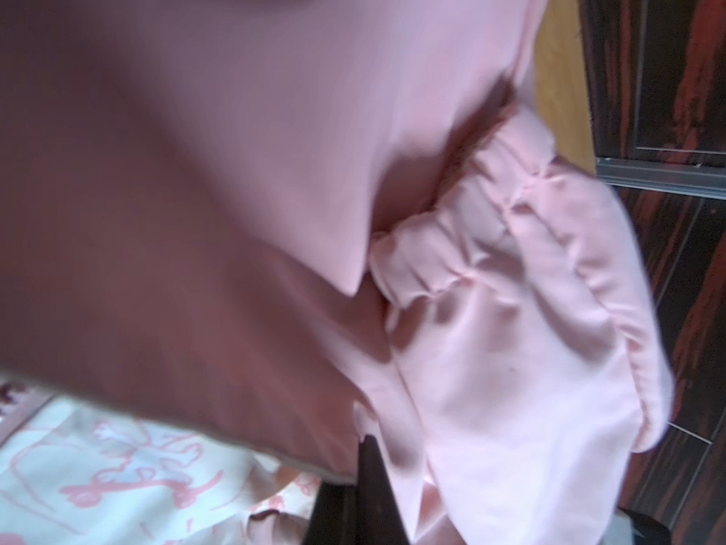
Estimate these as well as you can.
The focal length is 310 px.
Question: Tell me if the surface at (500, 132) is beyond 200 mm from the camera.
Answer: no

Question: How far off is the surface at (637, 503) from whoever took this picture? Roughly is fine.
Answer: 505 mm

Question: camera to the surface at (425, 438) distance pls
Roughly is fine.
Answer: 113 mm

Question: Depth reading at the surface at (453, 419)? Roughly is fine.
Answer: 112 mm

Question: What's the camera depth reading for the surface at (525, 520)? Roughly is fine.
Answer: 119 mm

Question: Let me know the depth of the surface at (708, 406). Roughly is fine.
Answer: 480 mm

